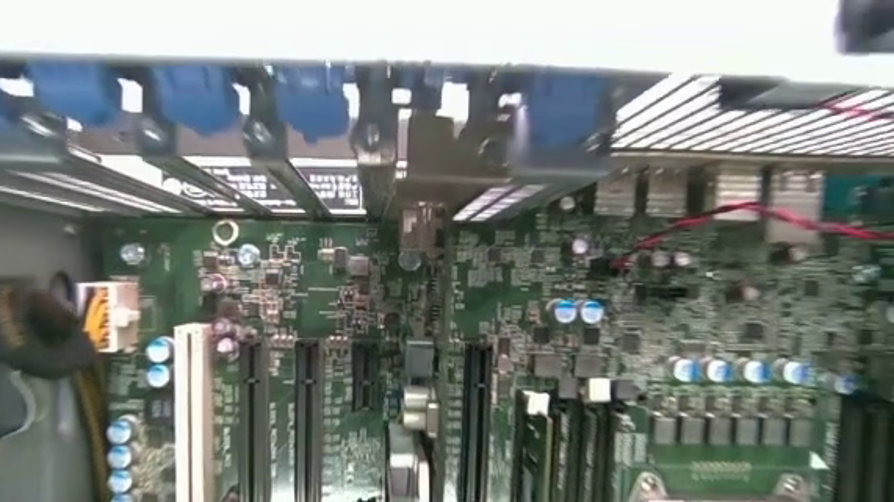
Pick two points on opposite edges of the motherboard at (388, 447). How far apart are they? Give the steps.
Physical size ≈ 27.4 cm
Edges: (111, 473), (841, 406)
Size in the image = √((841 - 111)² + (473 - 406)²) = 733 px
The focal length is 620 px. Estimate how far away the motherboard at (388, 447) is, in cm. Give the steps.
Distance from the camera = focal length · physical size / size in the image = 620 · 27.4 / 733 = 23.2 cm
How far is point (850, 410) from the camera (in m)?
0.230
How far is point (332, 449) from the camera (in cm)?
22.9
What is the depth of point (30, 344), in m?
0.165
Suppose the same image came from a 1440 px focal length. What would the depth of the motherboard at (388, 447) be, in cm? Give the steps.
Distance from the camera = focal length · physical size / size in the image = 1440 · 27.4 / 733 = 53.8 cm
